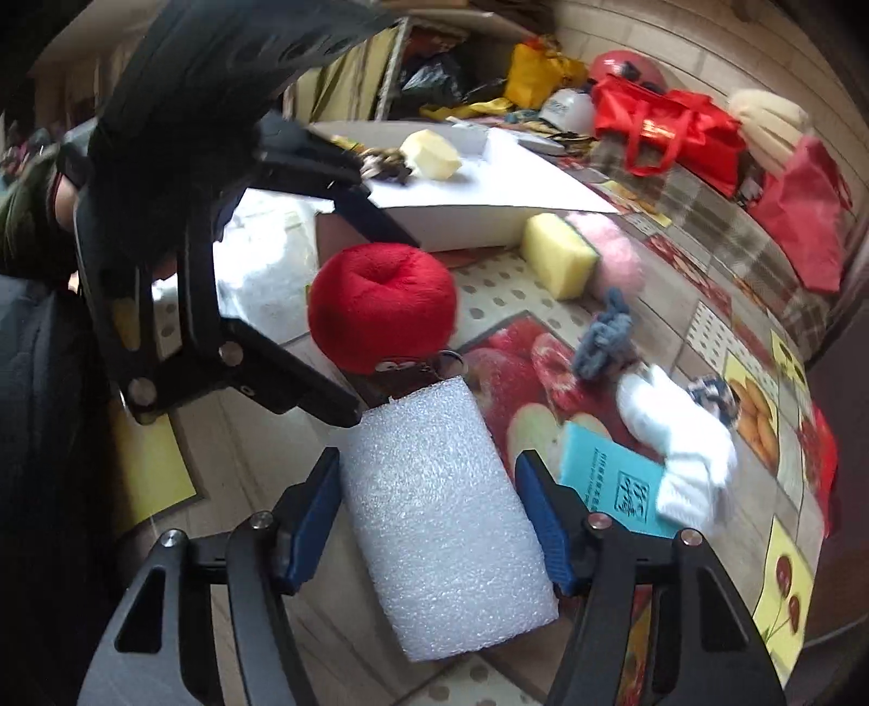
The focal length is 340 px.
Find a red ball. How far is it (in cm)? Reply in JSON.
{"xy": [381, 302], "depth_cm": 12.8}
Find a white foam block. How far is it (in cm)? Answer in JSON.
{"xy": [445, 533], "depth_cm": 9.2}
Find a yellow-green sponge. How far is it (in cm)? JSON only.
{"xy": [559, 256], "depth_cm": 20.6}
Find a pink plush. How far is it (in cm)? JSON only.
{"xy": [619, 268], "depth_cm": 20.0}
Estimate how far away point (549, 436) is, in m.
0.15
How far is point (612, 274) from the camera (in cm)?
20.3
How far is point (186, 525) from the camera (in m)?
0.09
